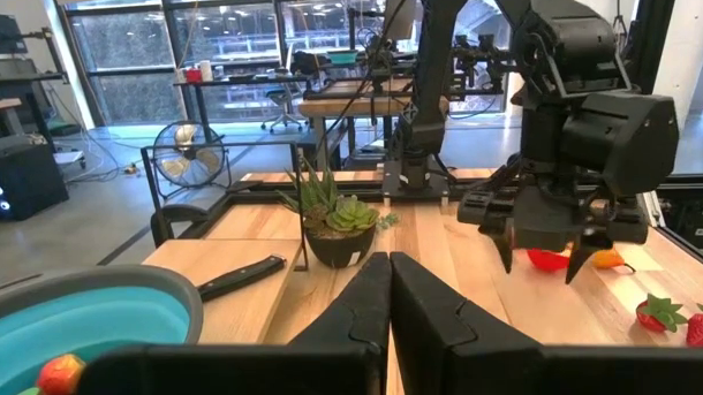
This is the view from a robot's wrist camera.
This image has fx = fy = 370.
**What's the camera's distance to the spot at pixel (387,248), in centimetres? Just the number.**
56.4

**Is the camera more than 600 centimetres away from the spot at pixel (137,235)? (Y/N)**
N.

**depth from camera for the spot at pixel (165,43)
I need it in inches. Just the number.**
162.3

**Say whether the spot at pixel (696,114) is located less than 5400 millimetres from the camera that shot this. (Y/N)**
Y.

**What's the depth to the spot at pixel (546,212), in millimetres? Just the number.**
348

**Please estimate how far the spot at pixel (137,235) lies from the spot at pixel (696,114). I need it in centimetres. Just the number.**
486.1

